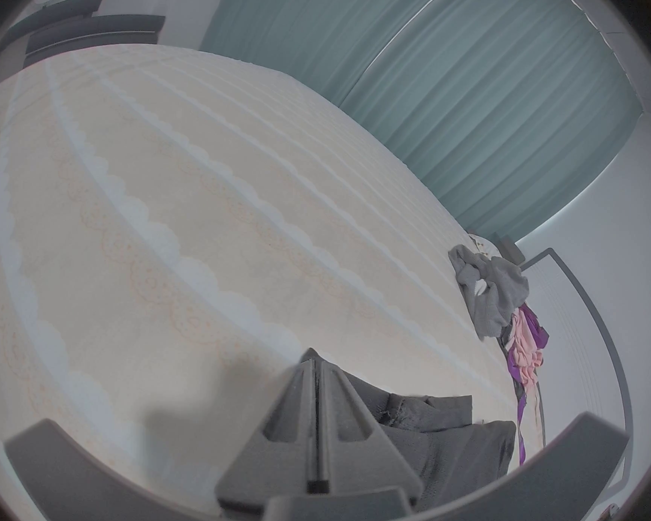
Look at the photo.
whats closer to the camera the point at x=426, y=166 or the point at x=210, y=245
Answer:
point at x=210, y=245
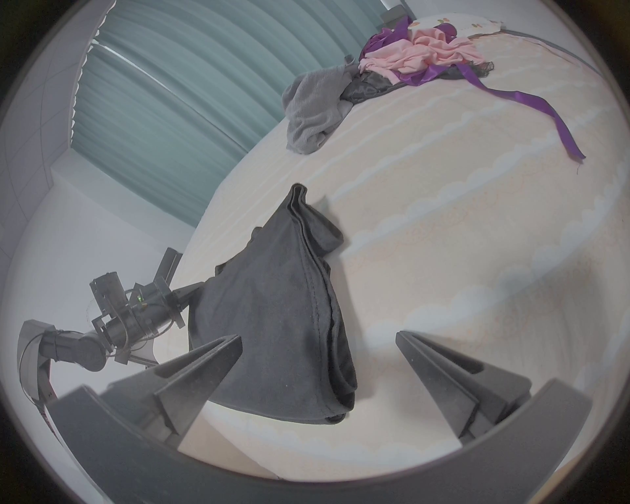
whats closer to the camera the point at x=192, y=227 or the point at x=339, y=379
Answer:
point at x=339, y=379
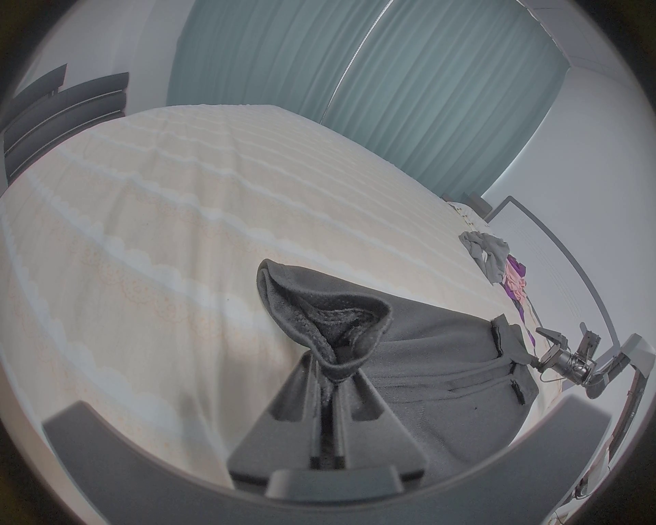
whats closer to the camera the point at x=392, y=169 or the point at x=354, y=138
Answer:
point at x=392, y=169
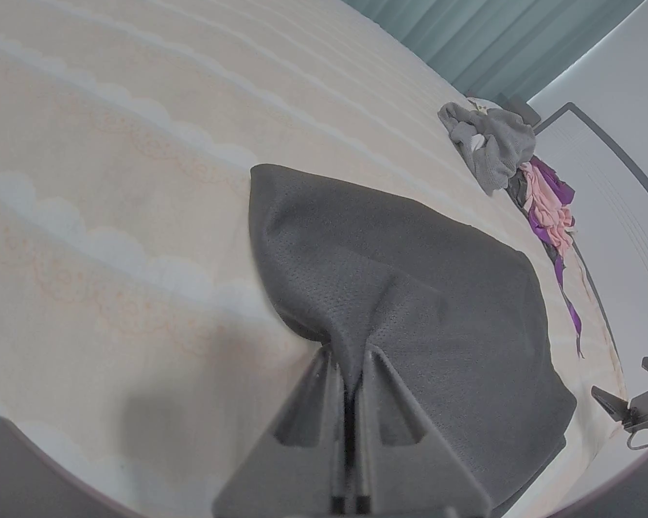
whats closer to the camera the point at x=392, y=88 or the point at x=531, y=48
Answer:
point at x=392, y=88
